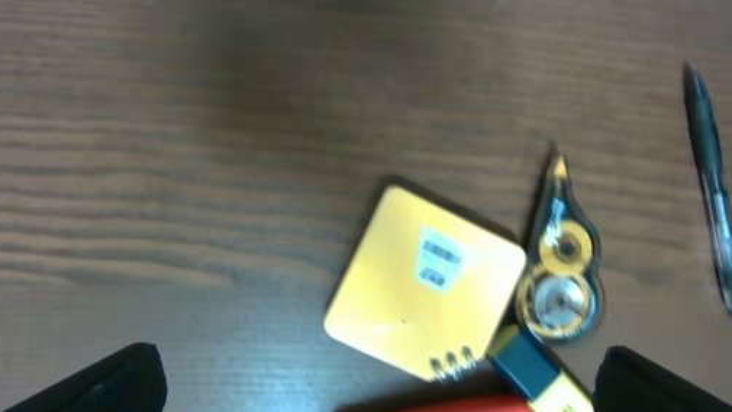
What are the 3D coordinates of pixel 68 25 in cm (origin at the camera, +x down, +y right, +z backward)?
(-8.8, -14.6, -23.1)

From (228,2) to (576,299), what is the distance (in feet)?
0.768

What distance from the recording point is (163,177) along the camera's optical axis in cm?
23.5

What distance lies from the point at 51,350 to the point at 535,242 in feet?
0.809

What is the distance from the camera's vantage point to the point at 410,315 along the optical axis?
0.233 metres

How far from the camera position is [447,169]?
24.8 centimetres

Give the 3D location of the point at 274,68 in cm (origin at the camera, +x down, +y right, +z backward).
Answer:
(-7.0, -4.6, -24.0)

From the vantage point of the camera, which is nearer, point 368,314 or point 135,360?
point 135,360

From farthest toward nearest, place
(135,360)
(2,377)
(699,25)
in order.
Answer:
1. (699,25)
2. (2,377)
3. (135,360)

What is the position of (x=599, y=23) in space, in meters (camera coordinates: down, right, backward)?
(-0.101, 0.129, -0.255)

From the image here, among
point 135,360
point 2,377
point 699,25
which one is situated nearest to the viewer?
point 135,360

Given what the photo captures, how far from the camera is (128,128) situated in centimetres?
23.4

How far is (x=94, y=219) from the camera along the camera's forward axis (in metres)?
0.232

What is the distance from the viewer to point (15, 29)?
0.229 meters

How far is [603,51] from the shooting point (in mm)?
256

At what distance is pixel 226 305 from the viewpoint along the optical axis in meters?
0.238

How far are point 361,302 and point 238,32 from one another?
0.488 ft

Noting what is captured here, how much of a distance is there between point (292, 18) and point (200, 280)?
14.1cm

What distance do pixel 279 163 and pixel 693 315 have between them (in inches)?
9.67

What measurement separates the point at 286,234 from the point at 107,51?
12.6cm

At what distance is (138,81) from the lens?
0.768 ft

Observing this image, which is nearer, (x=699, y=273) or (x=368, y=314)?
(x=368, y=314)
